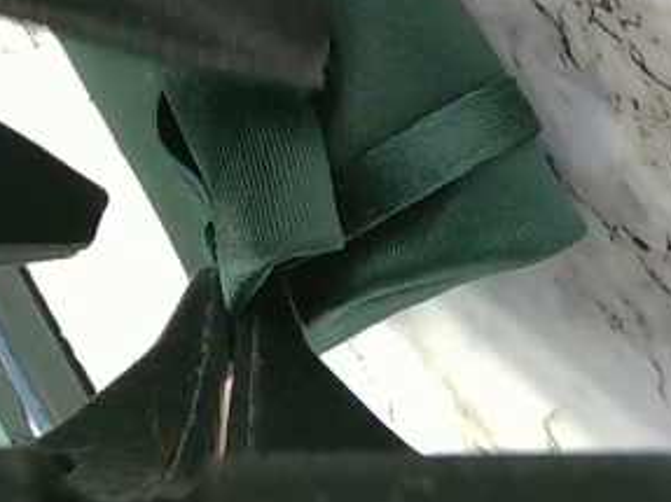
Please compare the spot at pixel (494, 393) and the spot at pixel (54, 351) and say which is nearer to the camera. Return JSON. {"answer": "spot at pixel (494, 393)"}
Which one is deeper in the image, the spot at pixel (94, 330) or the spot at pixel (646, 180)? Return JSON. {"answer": "spot at pixel (94, 330)"}
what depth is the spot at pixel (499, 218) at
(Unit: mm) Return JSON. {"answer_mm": 118}
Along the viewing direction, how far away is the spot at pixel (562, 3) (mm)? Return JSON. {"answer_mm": 114}
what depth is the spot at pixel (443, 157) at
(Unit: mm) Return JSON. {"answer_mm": 114}
